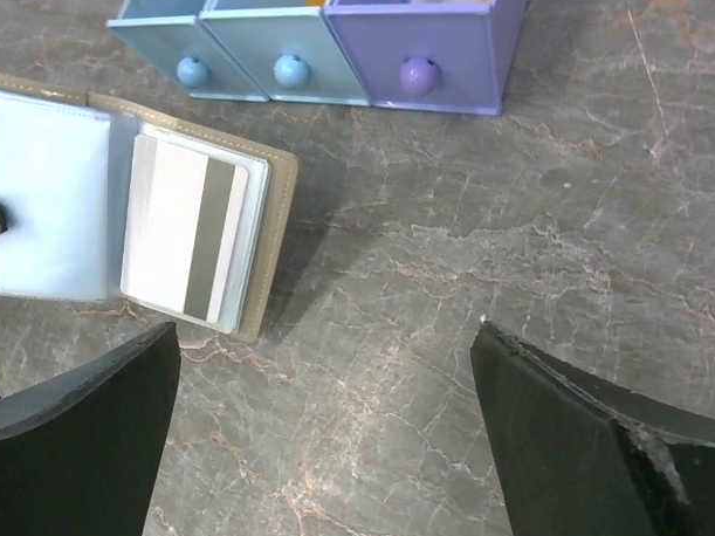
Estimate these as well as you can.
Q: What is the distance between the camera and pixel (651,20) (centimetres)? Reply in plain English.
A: From the viewpoint of this photo, pixel (651,20) is 26 cm away.
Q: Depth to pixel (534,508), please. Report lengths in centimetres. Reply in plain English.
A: The camera sees pixel (534,508) at a depth of 11 cm.
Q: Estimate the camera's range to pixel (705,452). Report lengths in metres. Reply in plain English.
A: From the lens, pixel (705,452) is about 0.06 m away.
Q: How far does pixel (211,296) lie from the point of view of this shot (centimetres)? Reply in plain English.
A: From where the picture was taken, pixel (211,296) is about 25 cm away.
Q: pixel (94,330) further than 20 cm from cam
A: yes
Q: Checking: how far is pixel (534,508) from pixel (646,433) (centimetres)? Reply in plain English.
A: Straight-line distance, pixel (534,508) to pixel (646,433): 4 cm.
